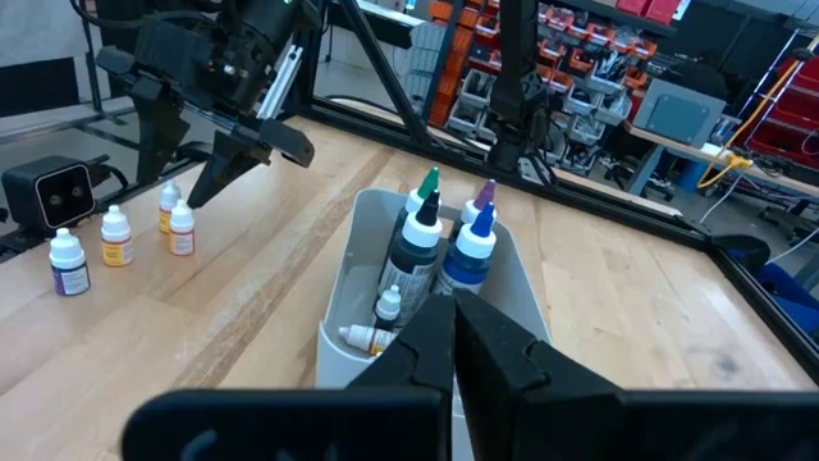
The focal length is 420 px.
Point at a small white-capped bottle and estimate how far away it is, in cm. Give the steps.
Position in the image: (181, 241)
Edge pixels: (181, 200), (181, 255)
Apparent span = 255 − 200 = 55 px
True span ≈ 4.6 cm
Depth = focal length × true span ÷ apparent span = 420 × 4.6 ÷ 55 = 35.1 cm
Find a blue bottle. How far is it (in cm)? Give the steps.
Position in the image: (467, 261)
Edge pixels: (455, 245), (491, 259)
Apparent span = √((491 − 455)² + (259 − 245)²) = 39 px
True span ≈ 2.8 cm
Depth = focal length × true span ÷ apparent span = 420 × 2.8 ÷ 39 = 30.2 cm
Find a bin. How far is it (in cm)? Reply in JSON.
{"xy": [507, 293], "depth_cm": 32.1}
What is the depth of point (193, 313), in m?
0.297
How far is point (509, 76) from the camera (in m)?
0.599
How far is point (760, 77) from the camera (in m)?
3.363
